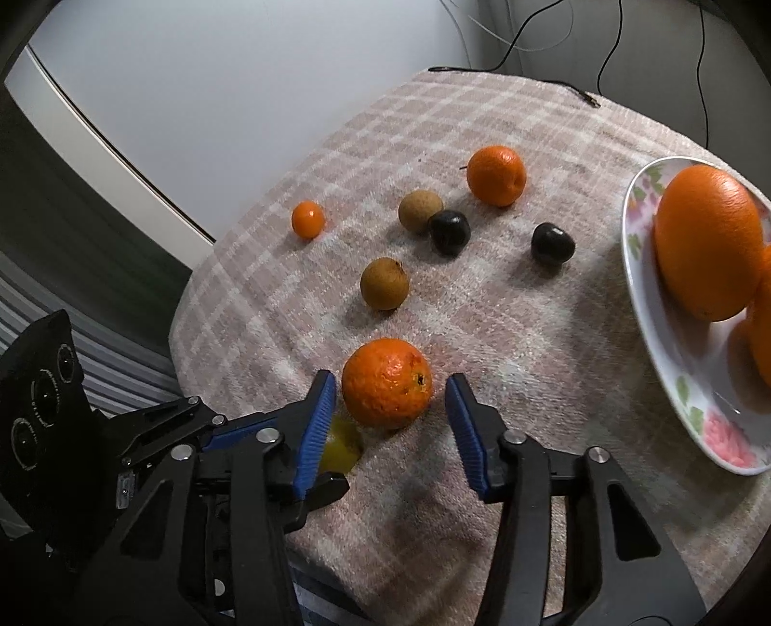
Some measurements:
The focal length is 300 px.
[request] To spot the flowered plate at column 641, row 269 near the beginning of an edge-to-edge sweep of the photo, should the sweep begin at the right or left edge?
[reply] right
[request] Between the flowered plate at column 641, row 269 and the image centre, which has the smaller pixel x-coordinate, the centre or the object?
[reply] the centre
